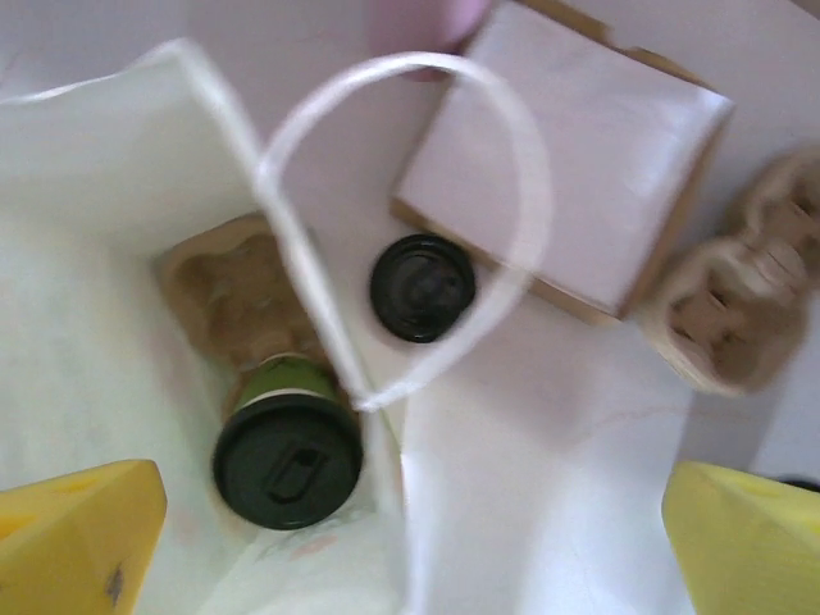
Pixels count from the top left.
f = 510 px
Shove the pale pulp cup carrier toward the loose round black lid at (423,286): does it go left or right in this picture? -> Left.
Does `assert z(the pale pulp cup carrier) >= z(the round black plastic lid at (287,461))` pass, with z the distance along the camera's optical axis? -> Yes.
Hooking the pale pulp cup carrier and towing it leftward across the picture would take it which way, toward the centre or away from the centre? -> Toward the centre.
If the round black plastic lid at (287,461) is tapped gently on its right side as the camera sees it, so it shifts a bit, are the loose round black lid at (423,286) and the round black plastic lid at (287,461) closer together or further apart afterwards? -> Further apart.
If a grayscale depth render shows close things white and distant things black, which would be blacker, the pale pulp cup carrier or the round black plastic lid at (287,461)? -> The pale pulp cup carrier.
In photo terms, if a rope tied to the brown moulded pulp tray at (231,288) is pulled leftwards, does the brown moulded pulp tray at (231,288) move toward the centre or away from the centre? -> Away from the centre.
